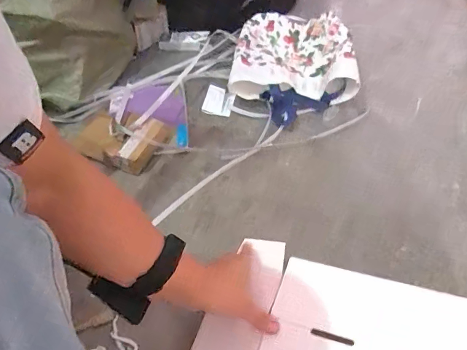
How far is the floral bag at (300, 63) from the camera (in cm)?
99.3
